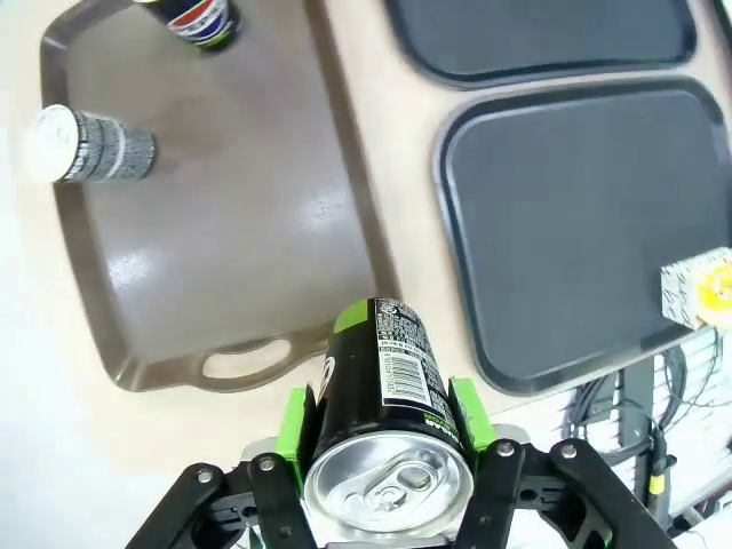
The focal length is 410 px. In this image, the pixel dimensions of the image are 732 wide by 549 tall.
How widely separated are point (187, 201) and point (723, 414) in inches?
36.52

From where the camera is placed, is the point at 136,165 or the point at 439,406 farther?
the point at 136,165

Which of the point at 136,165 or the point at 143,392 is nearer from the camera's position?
the point at 136,165

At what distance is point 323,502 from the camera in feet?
0.333

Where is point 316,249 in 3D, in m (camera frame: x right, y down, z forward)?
(-0.047, -0.037, 0.334)

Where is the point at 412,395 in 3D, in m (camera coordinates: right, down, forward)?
(0.010, 0.027, 0.111)

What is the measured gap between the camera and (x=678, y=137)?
1.029 feet

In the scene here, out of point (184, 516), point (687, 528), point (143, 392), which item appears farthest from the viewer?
point (687, 528)

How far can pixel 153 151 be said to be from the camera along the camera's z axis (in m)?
0.304

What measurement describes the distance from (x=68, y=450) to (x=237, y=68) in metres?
0.477

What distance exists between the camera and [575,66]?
300 millimetres

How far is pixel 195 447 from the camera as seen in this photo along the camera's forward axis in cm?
38.4

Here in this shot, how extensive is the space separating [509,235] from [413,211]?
0.277 feet

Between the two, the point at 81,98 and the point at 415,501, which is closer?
the point at 415,501

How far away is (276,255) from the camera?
1.098 feet

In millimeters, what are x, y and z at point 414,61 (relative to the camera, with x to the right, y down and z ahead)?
(33, -190, 298)

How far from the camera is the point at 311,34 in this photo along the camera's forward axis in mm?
291

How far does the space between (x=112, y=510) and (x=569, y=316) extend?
23.25 inches

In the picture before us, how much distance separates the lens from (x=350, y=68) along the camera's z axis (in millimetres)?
302

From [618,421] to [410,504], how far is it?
24.03 inches

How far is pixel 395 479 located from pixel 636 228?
0.359 metres

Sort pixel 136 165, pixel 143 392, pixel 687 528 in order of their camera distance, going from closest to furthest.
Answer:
pixel 136 165, pixel 143 392, pixel 687 528

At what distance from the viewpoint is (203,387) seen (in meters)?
0.335
